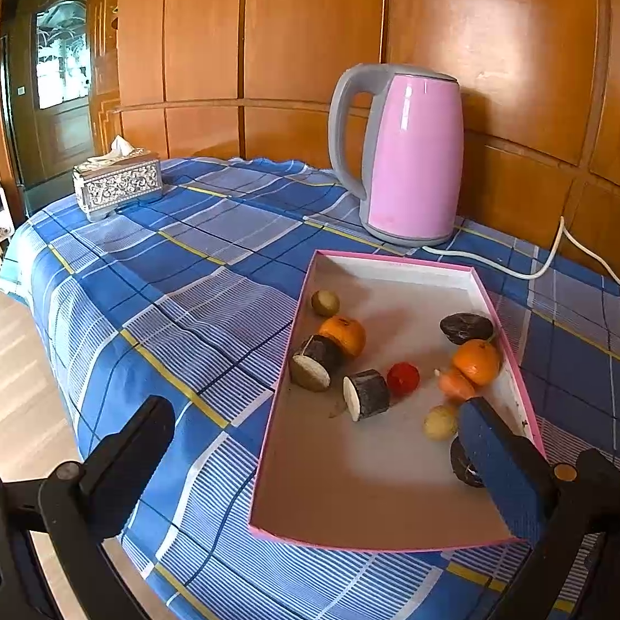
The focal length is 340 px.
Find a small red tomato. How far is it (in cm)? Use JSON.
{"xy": [402, 377], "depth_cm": 24.6}
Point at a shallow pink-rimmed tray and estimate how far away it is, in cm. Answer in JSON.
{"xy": [338, 482], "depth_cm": 19.7}
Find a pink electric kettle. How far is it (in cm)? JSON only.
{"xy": [411, 162], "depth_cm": 39.7}
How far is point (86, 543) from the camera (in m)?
0.041
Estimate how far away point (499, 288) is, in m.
0.383
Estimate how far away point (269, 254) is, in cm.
43.6
